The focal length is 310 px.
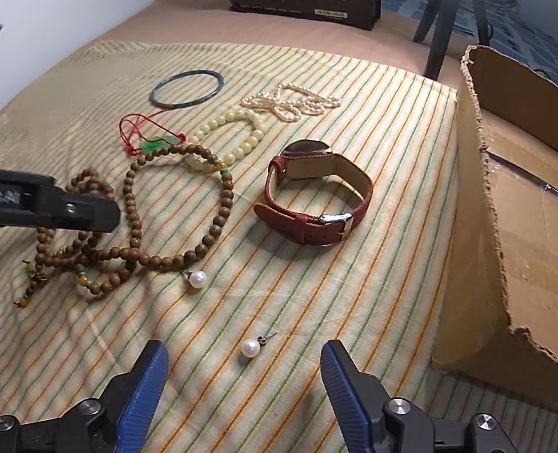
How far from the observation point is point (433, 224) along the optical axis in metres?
0.17

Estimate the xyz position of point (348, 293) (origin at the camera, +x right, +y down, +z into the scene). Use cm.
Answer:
(3.4, 3.1, 14.5)

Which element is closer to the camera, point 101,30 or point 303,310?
point 303,310

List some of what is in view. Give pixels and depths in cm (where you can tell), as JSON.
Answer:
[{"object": "necklace", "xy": [176, 211]}, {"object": "red leather watch", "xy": [314, 196], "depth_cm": 18.0}, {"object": "pearl earring", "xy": [251, 348], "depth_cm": 12.9}, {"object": "open cardboard box", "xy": [556, 241]}]

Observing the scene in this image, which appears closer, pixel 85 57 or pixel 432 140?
pixel 432 140

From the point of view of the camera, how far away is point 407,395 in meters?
0.12

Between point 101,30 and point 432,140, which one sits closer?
point 432,140

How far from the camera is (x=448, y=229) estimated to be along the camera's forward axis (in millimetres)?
164

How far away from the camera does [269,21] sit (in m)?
0.38

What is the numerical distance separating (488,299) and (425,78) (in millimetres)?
261

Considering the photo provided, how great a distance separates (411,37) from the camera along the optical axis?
14.11 inches

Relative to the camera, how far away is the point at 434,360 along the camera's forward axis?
0.393 feet

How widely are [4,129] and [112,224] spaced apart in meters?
0.33

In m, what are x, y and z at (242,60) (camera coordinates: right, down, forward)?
(-0.033, -0.173, 0.289)

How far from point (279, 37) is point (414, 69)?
0.16 metres

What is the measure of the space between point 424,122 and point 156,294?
228 millimetres

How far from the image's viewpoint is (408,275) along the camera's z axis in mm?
149

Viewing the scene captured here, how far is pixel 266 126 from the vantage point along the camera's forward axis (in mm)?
220
